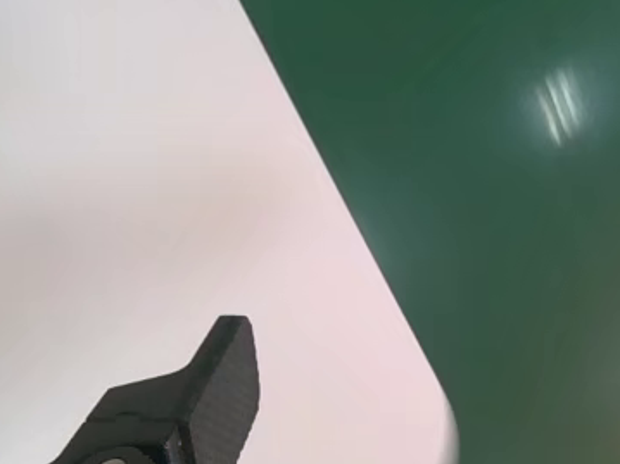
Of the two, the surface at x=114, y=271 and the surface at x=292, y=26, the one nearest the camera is the surface at x=114, y=271.
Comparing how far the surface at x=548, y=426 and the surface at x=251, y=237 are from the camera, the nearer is the surface at x=251, y=237.
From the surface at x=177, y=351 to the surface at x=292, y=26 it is 18.1 cm.
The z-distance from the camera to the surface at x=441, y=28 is 47.1 cm.
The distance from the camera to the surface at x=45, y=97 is 34.5 cm.
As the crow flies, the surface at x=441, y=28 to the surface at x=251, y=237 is 19.2 cm.
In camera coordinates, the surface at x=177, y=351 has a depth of 35.4 cm.
